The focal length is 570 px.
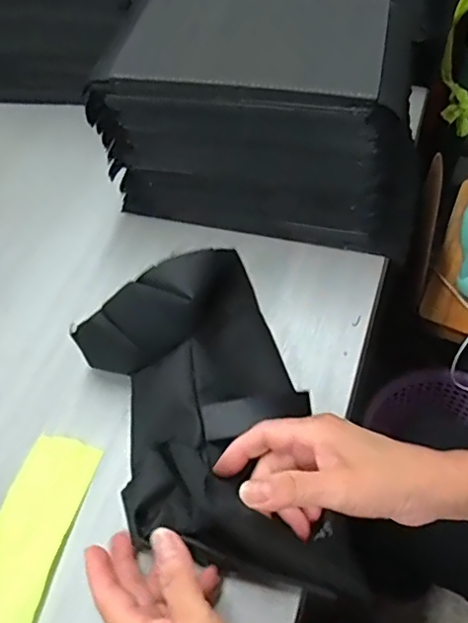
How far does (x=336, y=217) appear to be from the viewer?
0.520 meters

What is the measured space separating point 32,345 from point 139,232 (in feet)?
0.482

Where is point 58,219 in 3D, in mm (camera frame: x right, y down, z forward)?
(-171, -92, 591)

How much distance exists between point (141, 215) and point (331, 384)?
260mm

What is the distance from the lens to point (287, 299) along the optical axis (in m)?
0.516

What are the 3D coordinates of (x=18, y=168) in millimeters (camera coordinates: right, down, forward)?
(-221, -150, 623)

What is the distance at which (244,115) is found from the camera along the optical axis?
0.467m

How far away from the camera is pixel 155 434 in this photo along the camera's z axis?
42.8cm

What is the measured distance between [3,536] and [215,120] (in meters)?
0.358

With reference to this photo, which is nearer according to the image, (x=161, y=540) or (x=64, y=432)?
(x=161, y=540)

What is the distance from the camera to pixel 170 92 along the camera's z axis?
470mm

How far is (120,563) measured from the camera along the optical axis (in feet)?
1.311

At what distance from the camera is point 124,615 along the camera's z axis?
1.136 ft

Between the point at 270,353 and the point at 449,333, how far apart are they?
19.32 inches

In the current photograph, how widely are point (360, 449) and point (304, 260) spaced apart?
23.6cm

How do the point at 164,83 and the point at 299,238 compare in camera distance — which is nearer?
the point at 164,83

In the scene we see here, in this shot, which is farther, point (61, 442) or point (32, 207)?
point (32, 207)

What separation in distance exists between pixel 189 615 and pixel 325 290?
0.980 feet

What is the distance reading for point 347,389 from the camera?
1.563ft

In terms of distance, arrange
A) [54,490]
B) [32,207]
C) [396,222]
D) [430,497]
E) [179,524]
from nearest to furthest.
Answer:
1. [430,497]
2. [179,524]
3. [54,490]
4. [396,222]
5. [32,207]

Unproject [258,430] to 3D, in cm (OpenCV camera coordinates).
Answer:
(1.8, 8.3, 39.6)

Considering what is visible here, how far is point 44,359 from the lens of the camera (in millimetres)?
517

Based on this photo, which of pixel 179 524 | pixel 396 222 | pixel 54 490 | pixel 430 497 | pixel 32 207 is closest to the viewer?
pixel 430 497
